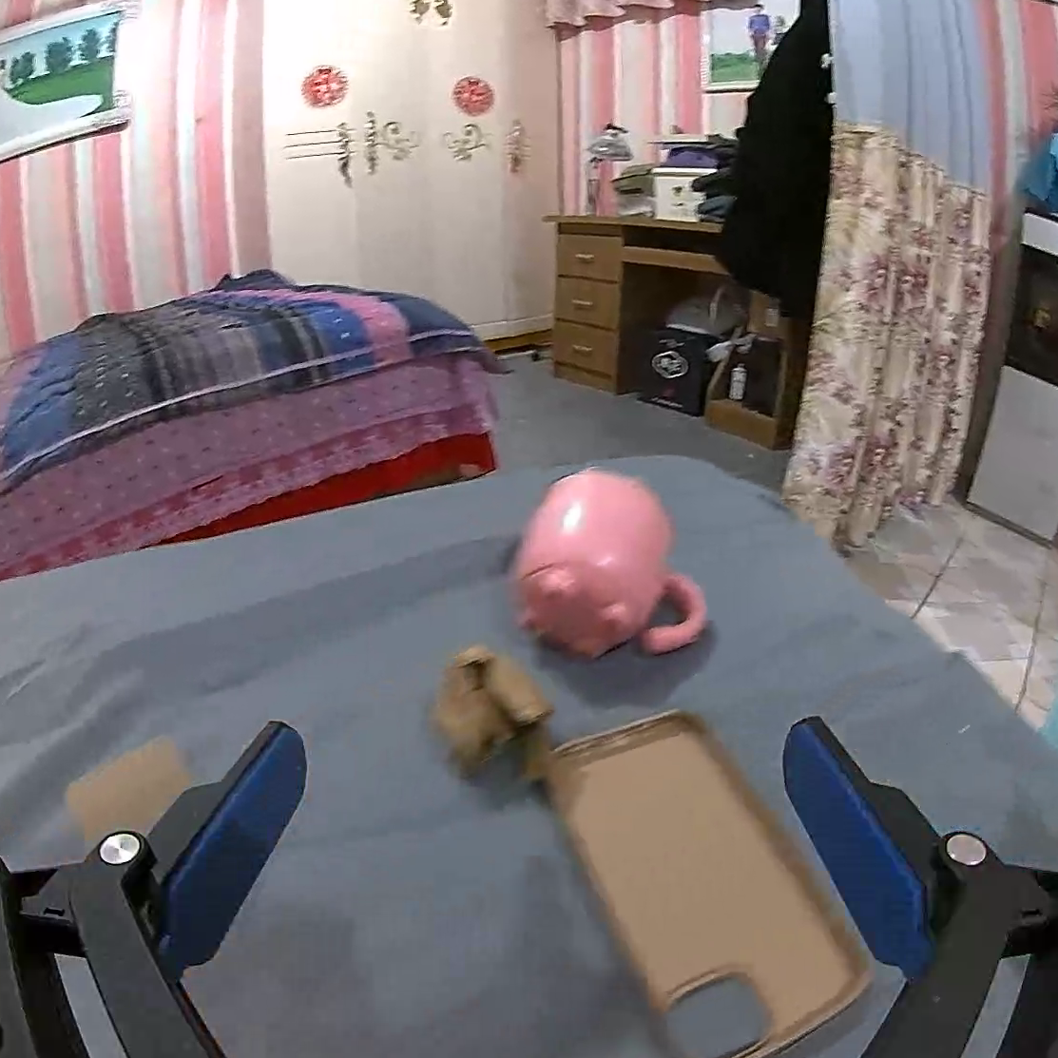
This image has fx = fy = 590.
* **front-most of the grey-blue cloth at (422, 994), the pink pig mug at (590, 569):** grey-blue cloth
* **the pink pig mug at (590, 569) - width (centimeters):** 7.6
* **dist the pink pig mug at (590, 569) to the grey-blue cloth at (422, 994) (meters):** 0.190
